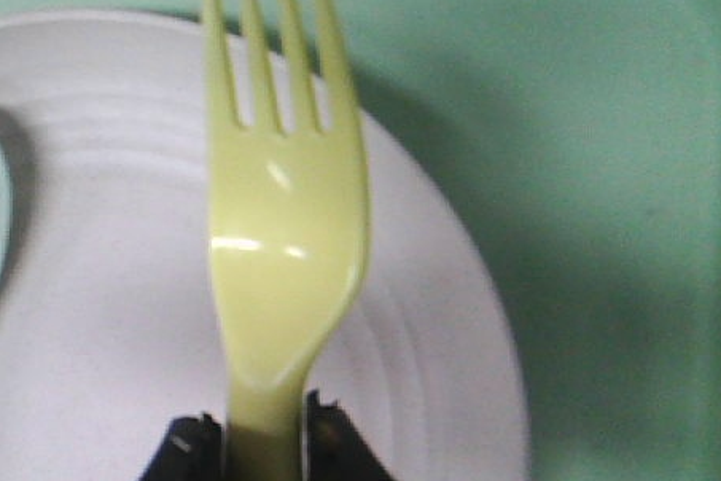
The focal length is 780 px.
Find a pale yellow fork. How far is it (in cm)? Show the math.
Location: (288, 187)
Edges: (217, 304), (350, 301)
Apparent span = √((350 - 217)² + (304 - 301)²) = 133 px
Physical span ≈ 1.9 cm
Depth = focal length × physical span / apparent span = 780 × 1.9 / 133 = 11.1 cm
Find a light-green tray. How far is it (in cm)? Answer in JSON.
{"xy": [564, 78], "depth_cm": 21.8}
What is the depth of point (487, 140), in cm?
22.0
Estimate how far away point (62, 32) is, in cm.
21.6
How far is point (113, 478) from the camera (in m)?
0.227
